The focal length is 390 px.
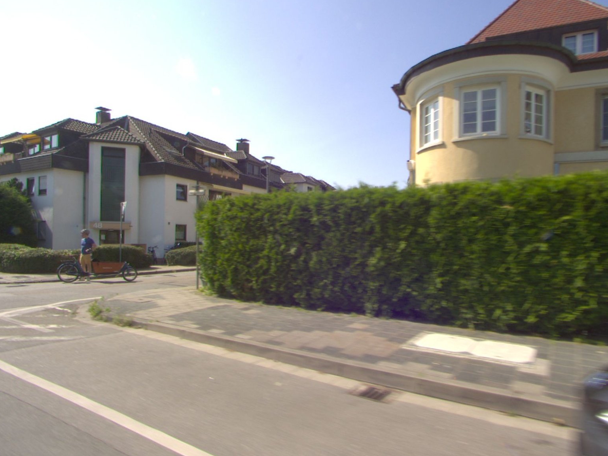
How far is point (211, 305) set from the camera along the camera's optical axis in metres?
8.37

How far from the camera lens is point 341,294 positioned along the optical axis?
7.74 meters

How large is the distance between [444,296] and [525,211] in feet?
6.10

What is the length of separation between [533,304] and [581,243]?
113 cm

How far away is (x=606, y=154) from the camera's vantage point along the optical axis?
12103mm

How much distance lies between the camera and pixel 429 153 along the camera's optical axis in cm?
1330

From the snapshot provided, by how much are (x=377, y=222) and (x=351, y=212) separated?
0.62 metres

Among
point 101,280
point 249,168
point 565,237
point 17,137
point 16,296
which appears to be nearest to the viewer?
point 565,237

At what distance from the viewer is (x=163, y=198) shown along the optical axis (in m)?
27.8

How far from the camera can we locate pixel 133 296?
9.78 metres

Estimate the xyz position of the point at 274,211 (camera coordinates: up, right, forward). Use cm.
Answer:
(35, -64, 880)

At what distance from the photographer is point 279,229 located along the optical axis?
8.69 metres

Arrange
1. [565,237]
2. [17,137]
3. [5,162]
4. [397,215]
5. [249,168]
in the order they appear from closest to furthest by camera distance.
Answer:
1. [565,237]
2. [397,215]
3. [5,162]
4. [17,137]
5. [249,168]

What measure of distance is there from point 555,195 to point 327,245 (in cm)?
413

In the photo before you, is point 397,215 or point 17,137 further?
point 17,137

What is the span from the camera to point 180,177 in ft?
94.8

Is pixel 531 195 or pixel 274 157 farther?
pixel 274 157

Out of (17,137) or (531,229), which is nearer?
(531,229)

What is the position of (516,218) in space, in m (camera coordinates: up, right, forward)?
(0.14, 3.40, 5.97)

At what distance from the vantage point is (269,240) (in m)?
8.72

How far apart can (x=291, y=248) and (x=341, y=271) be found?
1.31 meters

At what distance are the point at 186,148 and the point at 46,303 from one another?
23916 millimetres

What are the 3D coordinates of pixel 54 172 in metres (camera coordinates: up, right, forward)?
(3.41, -15.82, 26.20)
